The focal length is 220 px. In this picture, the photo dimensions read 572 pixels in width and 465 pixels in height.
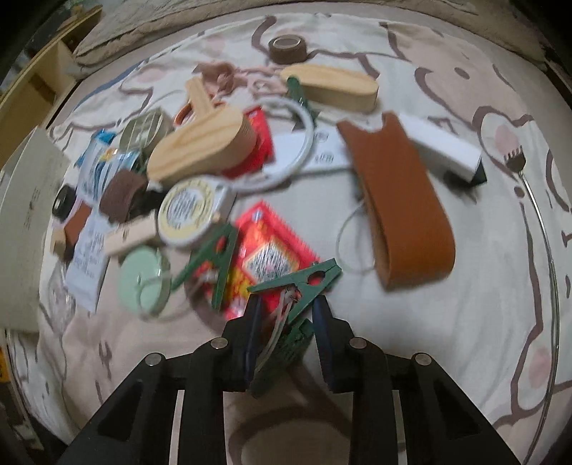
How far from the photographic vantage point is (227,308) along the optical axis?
0.116 meters

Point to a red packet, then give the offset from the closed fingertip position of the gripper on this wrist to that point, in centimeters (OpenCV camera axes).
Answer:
(271, 250), offset (-1.0, -3.3, -0.9)

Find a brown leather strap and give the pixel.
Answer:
[400, 200]

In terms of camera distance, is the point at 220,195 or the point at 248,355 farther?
the point at 220,195

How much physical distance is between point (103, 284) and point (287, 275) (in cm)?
14.3

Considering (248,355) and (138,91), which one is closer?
(248,355)

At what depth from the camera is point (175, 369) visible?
0.065 m

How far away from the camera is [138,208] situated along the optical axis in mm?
126

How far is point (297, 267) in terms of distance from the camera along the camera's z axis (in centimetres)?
11.9

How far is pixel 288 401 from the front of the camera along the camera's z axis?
0.357 feet

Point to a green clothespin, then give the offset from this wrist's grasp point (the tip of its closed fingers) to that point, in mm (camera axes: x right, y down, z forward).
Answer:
(304, 282), offset (8, -16, -15)

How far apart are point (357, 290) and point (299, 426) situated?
94mm

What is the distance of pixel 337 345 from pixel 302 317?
39mm

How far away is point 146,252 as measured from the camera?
0.401 feet

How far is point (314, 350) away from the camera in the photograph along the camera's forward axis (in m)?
0.119

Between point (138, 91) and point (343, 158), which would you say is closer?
point (343, 158)

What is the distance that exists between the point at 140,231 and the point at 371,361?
145 mm

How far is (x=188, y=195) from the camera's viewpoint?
0.407ft

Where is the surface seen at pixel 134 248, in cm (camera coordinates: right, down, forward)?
(-10.3, 0.3, 12.3)

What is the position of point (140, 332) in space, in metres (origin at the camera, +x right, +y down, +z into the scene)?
(-0.097, 0.059, 0.114)
